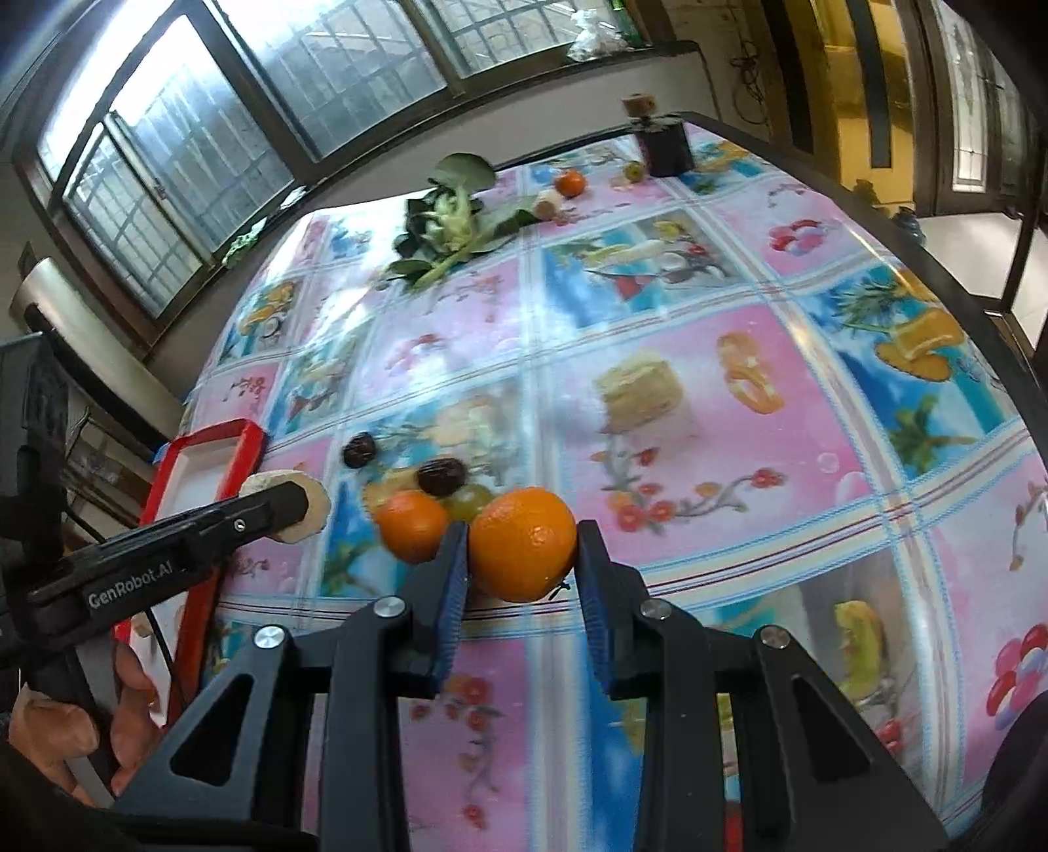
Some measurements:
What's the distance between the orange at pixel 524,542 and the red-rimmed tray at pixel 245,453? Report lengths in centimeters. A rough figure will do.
roughly 30 centimeters
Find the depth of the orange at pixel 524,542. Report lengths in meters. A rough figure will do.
roughly 0.11 meters
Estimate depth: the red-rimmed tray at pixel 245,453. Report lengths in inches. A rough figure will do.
roughly 11 inches
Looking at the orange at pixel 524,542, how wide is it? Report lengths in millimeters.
roughly 30 millimeters
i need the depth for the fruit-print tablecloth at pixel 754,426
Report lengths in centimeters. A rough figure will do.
roughly 16 centimeters
